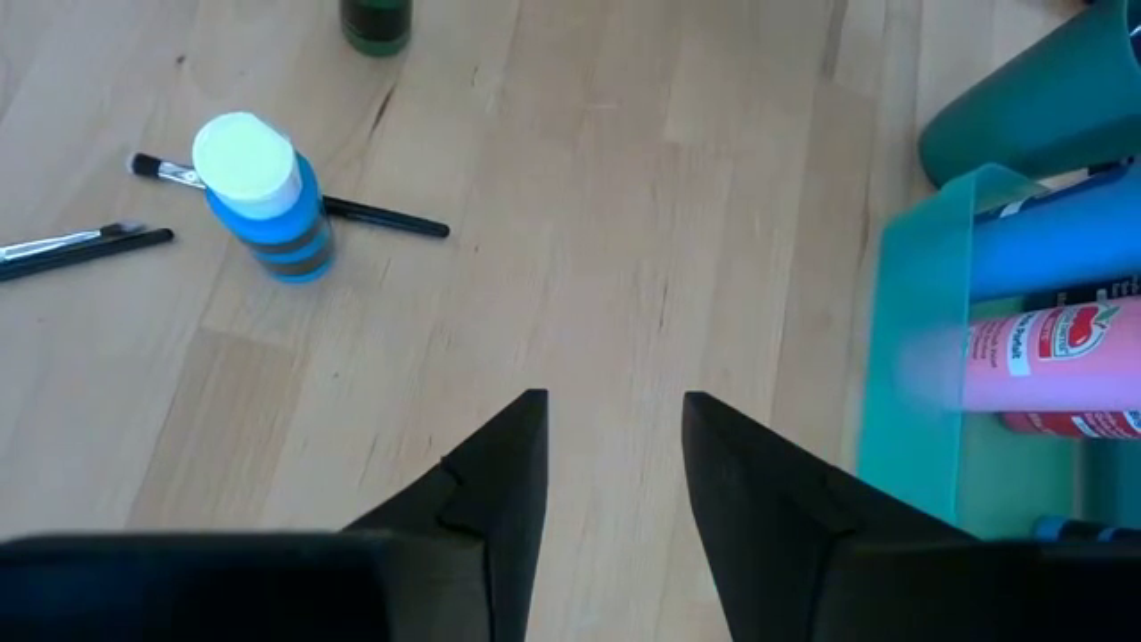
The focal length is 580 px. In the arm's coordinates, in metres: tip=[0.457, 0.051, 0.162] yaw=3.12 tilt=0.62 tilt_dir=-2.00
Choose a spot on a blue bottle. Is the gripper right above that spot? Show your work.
Blue bottle: pixel (262, 189)
Going straight down, the gripper lands at: (490, 426)
Error right in the picture ≈ -0.083 m
Error up in the picture ≈ 0.066 m
Picture right, in the arm's axes = (cos(yaw), sin(yaw)) = (cos(3.12), sin(3.12)) = (-1.000, 0.022)
Picture up, in the arm's axes = (-sin(yaw), cos(yaw)) = (-0.022, -1.000)
Move = error right × picture right + error up × picture up = -0.083 × (-1.000, 0.022) + 0.066 × (-0.022, -1.000) = (0.082, -0.068) m
Target = tip + move = (0.457, 0.051) + (0.082, -0.068) = (0.539, -0.017) m
Distance to move = √(0.082² + (-0.068)²) = 0.107 m
Lined up (within 0.02 m)? 0.107 ≥ 0.02, so no
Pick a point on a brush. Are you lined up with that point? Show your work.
Brush: pixel (148, 166)
Going straight down, the gripper lands at: (490, 426)
Error right in the picture ≈ -0.151 m
Error up in the picture ≈ 0.108 m
Picture right, in the arm's axes = (cos(yaw), sin(yaw)) = (cos(3.12), sin(3.12)) = (-1.000, 0.022)
Picture up, in the arm's axes = (-sin(yaw), cos(yaw)) = (-0.022, -1.000)
Move = error right × picture right + error up × picture up = -0.151 × (-1.000, 0.022) + 0.108 × (-0.022, -1.000) = (0.149, -0.111) m
Target = tip + move = (0.457, 0.051) + (0.149, -0.111) = (0.606, -0.060) m
Distance to move = √(0.149² + (-0.111)²) = 0.186 m
Lined up (within 0.02 m)? 0.186 ≥ 0.02, so no
